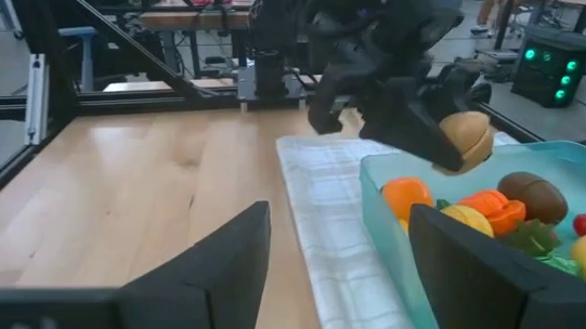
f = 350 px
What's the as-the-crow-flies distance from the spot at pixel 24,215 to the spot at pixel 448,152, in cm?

around 43.4 cm

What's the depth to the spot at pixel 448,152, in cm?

around 26.1 cm

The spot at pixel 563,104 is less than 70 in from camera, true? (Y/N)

N

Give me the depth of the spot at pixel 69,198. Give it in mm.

around 415 mm

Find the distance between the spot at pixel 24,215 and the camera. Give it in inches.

around 15.3 in

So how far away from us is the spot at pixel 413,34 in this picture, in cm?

around 28.6 cm

